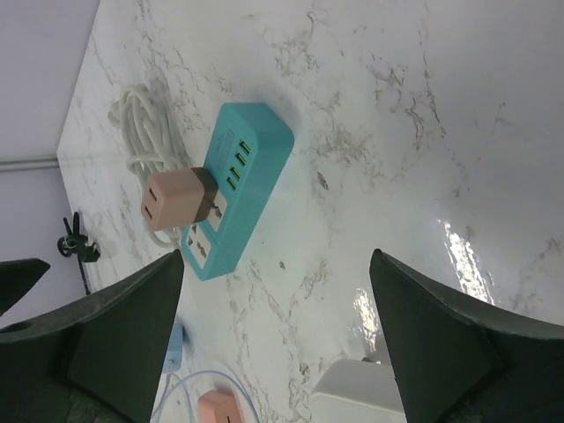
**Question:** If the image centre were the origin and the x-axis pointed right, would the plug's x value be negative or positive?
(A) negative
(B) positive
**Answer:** (A) negative

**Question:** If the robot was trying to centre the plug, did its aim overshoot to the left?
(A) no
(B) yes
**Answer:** (A) no

